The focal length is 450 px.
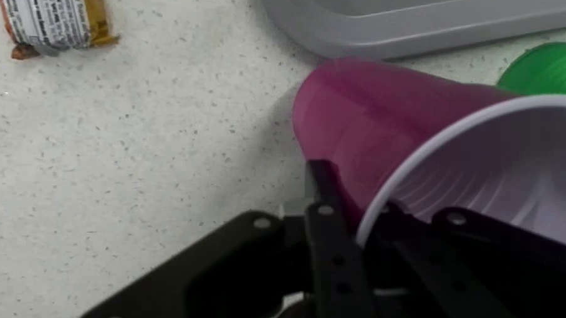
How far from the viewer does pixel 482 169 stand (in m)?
0.182

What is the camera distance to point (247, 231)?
116mm

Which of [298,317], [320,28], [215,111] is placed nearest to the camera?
[298,317]

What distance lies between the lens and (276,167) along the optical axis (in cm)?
28.1

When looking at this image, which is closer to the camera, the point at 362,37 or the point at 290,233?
the point at 290,233

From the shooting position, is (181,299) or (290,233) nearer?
(181,299)

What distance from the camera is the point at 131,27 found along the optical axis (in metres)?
0.224

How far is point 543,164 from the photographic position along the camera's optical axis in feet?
0.525

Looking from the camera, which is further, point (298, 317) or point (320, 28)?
point (320, 28)

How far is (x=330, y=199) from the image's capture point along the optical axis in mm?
130

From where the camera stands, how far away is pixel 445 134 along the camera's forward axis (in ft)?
0.367

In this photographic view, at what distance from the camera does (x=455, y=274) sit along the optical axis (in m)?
0.095

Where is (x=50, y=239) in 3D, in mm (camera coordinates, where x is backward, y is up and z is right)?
(-280, -51, -148)

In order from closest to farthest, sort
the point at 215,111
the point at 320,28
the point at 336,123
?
the point at 336,123, the point at 320,28, the point at 215,111

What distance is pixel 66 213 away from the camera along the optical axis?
272mm

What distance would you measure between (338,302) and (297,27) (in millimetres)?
164

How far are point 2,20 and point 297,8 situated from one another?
14.6cm

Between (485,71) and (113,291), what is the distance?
0.276 metres

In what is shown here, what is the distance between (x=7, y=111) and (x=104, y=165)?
0.193 ft

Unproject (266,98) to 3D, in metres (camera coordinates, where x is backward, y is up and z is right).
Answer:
(-0.256, 0.034, -0.010)

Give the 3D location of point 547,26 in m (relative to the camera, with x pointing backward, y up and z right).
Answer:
(-0.245, 0.069, 0.136)

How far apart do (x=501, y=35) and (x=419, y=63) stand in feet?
0.138

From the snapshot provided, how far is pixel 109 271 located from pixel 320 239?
0.235 metres
